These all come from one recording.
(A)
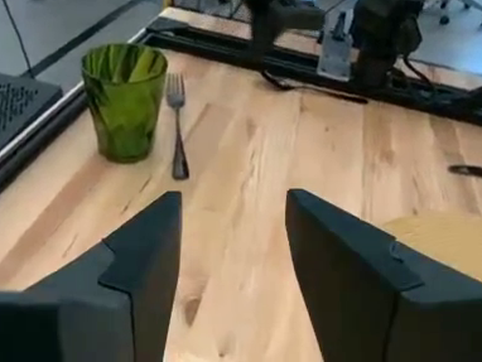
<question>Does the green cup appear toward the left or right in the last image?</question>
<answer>left</answer>
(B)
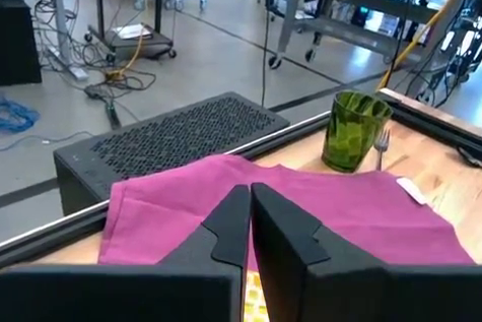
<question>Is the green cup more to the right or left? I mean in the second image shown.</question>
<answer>right</answer>
